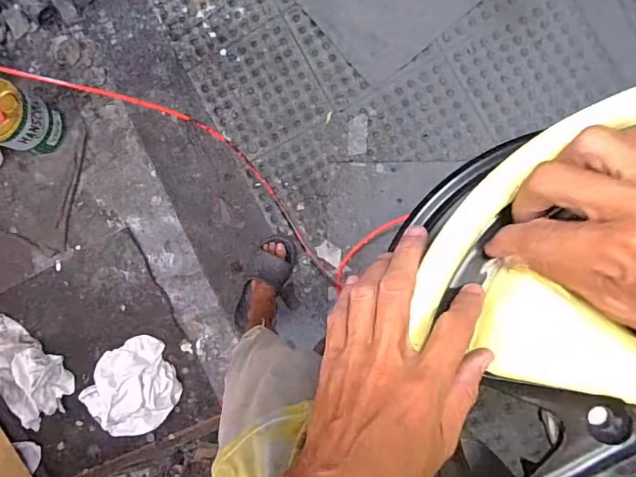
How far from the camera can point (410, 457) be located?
0.276 metres

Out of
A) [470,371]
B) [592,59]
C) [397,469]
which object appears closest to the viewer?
[397,469]

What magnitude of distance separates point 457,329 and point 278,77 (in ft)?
3.464

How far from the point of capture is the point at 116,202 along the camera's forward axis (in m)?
1.253

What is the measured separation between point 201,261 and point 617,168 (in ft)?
3.568

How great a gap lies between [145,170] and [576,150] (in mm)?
1153

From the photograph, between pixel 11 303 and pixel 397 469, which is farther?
pixel 11 303

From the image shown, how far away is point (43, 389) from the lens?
4.067 feet

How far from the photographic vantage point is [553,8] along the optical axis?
120.9 centimetres

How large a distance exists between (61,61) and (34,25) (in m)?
0.140

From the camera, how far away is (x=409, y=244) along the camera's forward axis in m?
0.325

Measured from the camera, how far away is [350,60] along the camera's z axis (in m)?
1.210

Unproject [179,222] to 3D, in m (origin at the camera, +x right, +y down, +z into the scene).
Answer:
(-0.388, -0.046, 1.259)

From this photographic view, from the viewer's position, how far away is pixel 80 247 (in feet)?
4.127

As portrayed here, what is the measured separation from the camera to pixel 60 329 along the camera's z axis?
4.180ft

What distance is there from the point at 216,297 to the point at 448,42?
0.879 m

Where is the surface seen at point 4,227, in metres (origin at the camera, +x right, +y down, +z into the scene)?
(-0.978, -0.034, 1.330)

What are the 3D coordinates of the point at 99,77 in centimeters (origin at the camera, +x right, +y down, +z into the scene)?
(-60.8, -44.8, 121.4)

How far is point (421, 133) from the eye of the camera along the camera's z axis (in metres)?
1.227

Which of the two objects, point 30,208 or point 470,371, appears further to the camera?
point 30,208

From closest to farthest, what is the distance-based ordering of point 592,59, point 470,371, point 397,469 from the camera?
point 397,469 → point 470,371 → point 592,59

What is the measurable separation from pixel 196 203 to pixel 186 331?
1.175 ft
